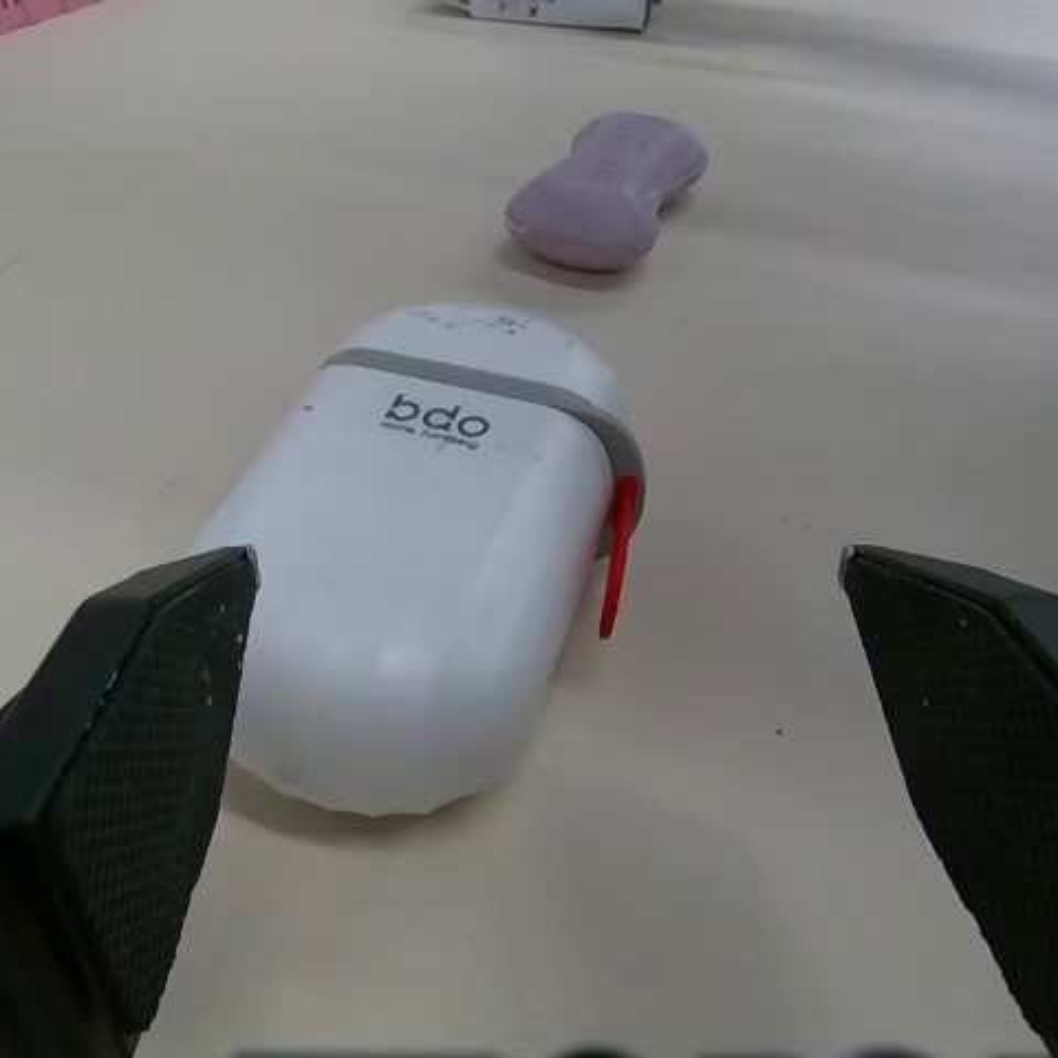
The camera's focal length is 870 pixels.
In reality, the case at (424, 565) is 61 millimeters wide.
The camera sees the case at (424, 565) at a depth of 130 millimeters.
